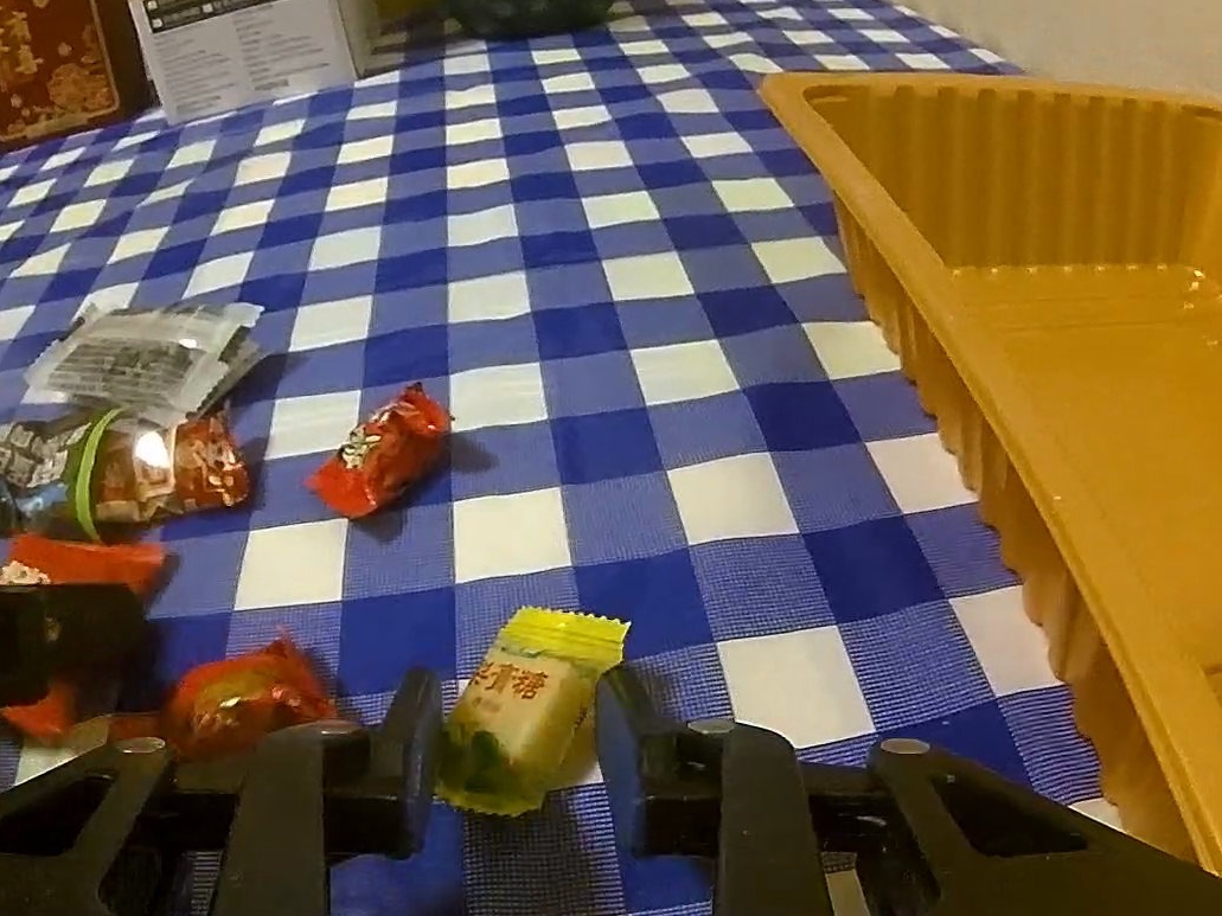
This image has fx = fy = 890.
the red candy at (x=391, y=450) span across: 2.0 cm
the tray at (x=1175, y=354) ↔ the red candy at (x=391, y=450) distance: 25.2 cm
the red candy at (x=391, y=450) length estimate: 3.8 cm
